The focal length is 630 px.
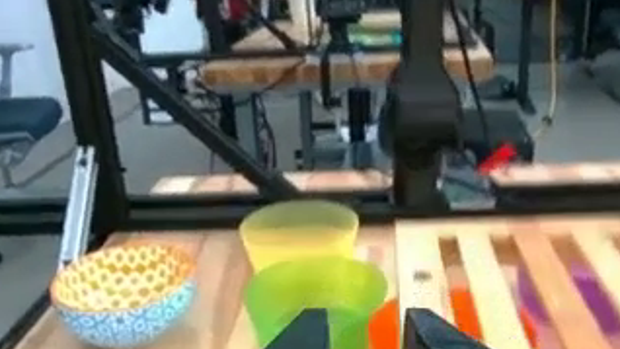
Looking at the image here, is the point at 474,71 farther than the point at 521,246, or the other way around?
the point at 474,71

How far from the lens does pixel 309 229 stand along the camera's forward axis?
67.2 cm

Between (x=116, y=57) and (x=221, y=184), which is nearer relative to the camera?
(x=116, y=57)

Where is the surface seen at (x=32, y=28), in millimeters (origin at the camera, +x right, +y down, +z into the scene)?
(-1788, -933, 4227)

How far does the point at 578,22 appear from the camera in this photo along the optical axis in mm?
4977

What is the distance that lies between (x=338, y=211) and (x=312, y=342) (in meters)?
0.583

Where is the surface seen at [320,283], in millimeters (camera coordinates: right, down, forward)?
(10, 99, 571)

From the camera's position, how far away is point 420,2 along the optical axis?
627mm

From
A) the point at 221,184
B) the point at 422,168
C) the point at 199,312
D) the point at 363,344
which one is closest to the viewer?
the point at 363,344

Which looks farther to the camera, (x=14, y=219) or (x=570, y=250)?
(x=14, y=219)

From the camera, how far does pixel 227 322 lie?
1.837 feet

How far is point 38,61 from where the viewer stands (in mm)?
4296

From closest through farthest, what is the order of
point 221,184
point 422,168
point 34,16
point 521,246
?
1. point 521,246
2. point 422,168
3. point 221,184
4. point 34,16

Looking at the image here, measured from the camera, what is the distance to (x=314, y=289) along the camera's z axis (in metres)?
0.571

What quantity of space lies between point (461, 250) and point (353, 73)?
163.0cm

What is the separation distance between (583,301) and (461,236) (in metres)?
0.066

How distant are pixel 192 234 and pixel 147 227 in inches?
2.44

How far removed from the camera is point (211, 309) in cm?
58.5

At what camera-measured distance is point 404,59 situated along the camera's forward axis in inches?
25.59

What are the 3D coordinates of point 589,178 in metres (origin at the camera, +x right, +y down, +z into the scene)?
(0.362, 0.006, 0.820)

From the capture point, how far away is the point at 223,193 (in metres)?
0.830

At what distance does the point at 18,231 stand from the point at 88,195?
5.23 inches

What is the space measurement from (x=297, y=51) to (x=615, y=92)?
3.424m
